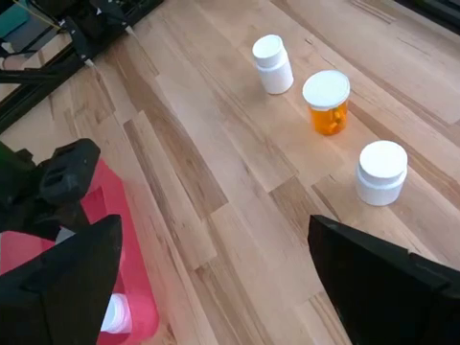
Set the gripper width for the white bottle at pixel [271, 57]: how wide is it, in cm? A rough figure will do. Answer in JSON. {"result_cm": 4}
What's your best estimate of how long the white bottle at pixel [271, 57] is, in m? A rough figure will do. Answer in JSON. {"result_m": 0.08}
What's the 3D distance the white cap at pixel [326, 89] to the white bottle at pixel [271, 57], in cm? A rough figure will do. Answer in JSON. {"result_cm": 8}
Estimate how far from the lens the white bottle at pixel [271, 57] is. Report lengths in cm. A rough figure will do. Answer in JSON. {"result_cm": 36}
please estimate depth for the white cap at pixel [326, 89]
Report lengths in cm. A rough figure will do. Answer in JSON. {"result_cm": 32}
